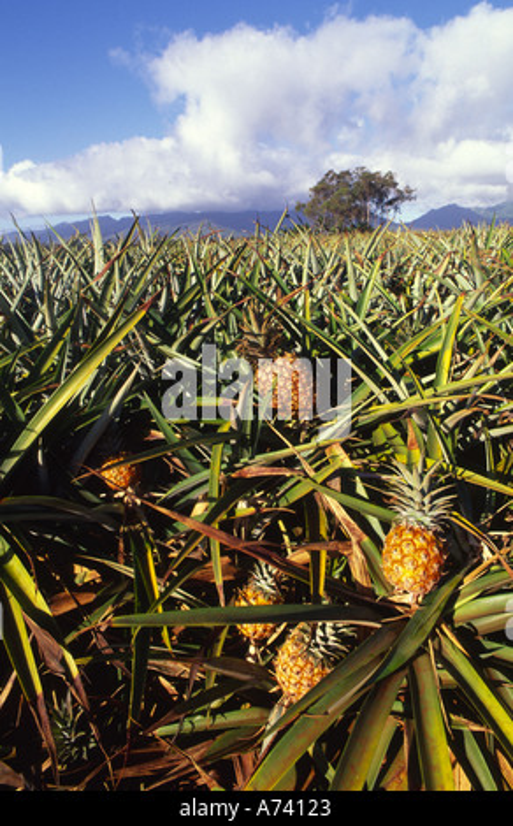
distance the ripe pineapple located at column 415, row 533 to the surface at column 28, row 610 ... 82.8 cm.
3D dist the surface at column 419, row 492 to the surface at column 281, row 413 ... 50.8 cm.
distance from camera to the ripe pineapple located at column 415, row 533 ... 115.1 cm.
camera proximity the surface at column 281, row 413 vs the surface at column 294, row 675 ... The surface at column 294, row 675.
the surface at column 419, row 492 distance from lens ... 120.0 cm.
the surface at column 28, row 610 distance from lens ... 117.0 cm.
